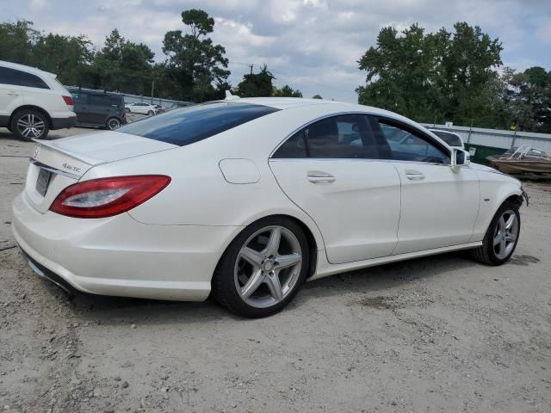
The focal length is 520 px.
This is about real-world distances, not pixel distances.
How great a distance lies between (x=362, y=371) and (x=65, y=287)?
174 centimetres

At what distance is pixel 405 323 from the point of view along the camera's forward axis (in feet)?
12.0

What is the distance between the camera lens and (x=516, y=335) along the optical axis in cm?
366

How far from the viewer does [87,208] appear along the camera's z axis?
2.84 meters

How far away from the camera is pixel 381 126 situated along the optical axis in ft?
14.0

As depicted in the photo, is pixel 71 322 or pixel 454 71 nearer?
pixel 71 322

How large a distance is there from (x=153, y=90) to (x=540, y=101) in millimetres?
55459

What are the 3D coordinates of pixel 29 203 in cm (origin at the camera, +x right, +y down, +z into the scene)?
(-155, -2, 327)

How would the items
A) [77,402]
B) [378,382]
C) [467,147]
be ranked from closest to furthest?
[77,402] → [378,382] → [467,147]

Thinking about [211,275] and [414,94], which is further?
[414,94]

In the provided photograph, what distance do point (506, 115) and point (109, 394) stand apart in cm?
7404

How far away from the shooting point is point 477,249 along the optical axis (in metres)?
5.36

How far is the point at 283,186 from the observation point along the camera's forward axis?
3.38 metres

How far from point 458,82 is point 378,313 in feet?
266

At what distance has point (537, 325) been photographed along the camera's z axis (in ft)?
12.8

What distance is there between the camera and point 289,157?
3.54 metres

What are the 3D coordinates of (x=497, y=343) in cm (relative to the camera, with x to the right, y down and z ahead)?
(148, 92, 348)

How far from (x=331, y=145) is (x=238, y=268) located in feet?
3.93

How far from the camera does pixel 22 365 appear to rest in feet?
8.57

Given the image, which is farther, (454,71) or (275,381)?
(454,71)

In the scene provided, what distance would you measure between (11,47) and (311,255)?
2440 inches

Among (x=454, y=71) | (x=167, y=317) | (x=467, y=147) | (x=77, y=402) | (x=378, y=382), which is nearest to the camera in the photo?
(x=77, y=402)

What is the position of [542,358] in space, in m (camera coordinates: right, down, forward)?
(1.72, 0.98, 3.35)
